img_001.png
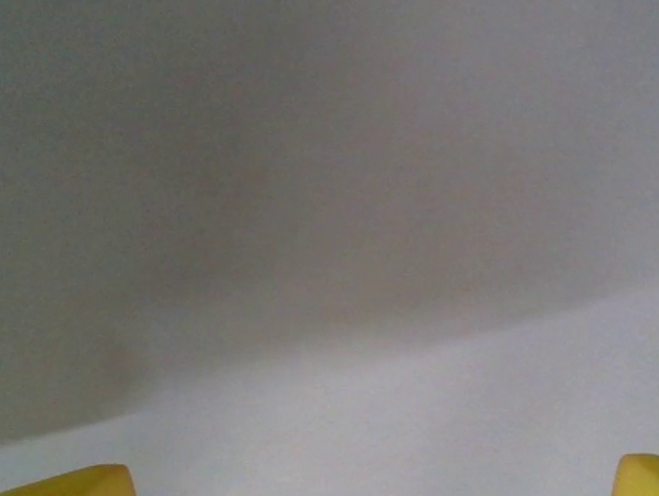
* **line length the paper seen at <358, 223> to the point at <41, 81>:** 0.059 meters
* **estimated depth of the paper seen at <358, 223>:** 0.110 meters
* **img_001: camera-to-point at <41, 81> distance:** 0.097 meters
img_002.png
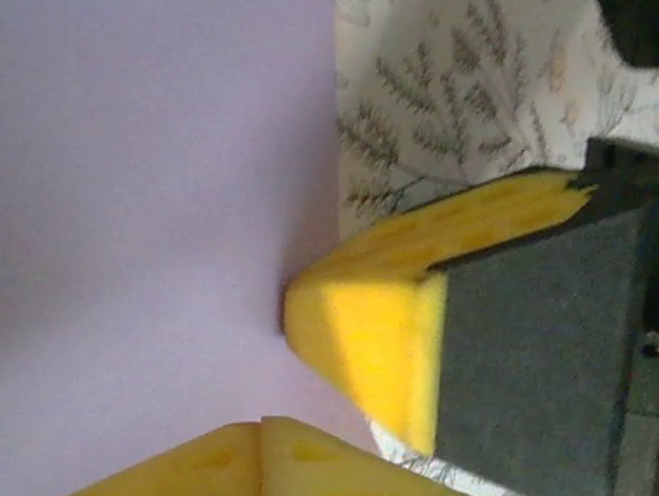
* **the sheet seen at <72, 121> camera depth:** 0.105 meters
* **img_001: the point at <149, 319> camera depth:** 0.108 meters
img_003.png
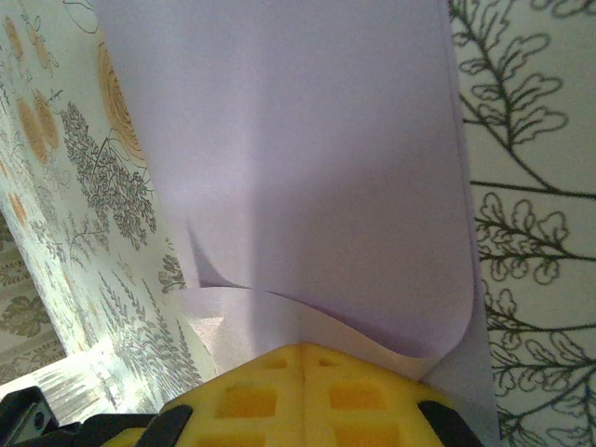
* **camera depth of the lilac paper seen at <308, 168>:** 0.071 meters
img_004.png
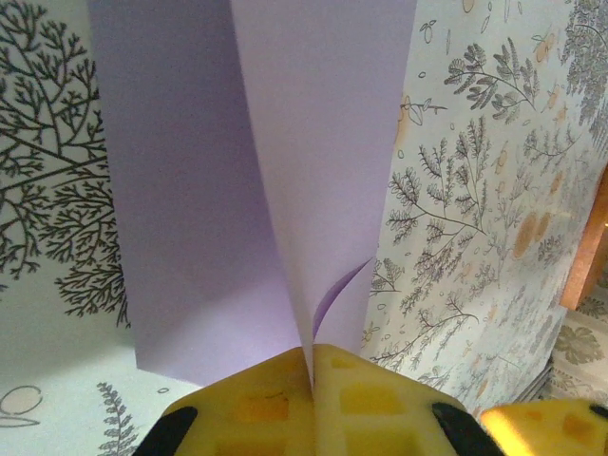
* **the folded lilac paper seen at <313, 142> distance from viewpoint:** 0.096 meters
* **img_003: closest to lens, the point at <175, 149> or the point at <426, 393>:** The point at <426, 393>
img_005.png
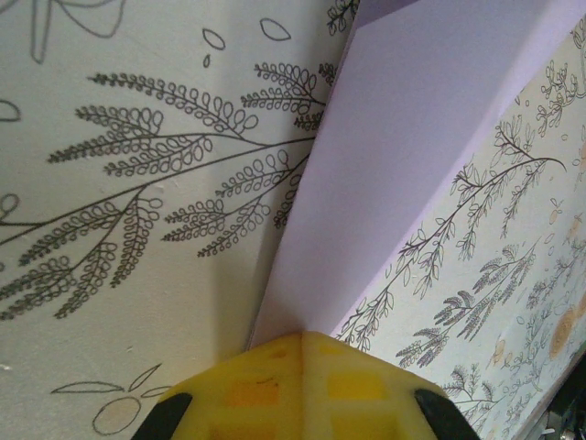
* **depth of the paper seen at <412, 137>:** 0.077 meters
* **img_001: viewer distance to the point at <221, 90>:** 0.101 meters
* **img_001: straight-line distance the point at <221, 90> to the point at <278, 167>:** 0.017 meters
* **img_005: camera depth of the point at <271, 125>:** 0.074 meters
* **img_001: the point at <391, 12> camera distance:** 0.102 meters
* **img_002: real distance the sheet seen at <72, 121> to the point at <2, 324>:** 0.034 meters
